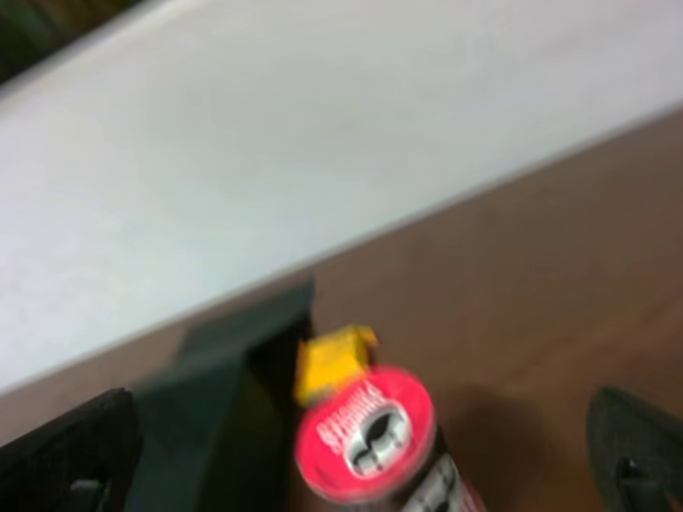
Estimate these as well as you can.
depth of the spot at [330, 124] = 59.7 centimeters
closer to camera (the spot at [584, 443] vs the spot at [266, 93]) = The spot at [584, 443]
the spot at [44, 438] distance to camera = 7.2 centimeters
deeper of the spot at [541, 174] and the spot at [292, 219] = The spot at [292, 219]
dist the spot at [531, 148] to the spot at [44, 438] = 62.9 centimeters
the spot at [531, 148] camera range = 60.0 centimeters
